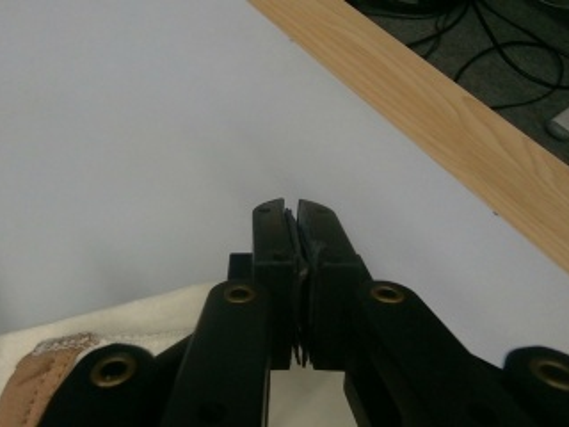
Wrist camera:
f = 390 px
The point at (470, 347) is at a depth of 21 centimeters.
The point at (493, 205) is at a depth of 28 centimeters.
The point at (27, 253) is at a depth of 21 centimeters.
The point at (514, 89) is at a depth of 127 centimeters.
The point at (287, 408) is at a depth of 18 centimeters.
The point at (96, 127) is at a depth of 25 centimeters.
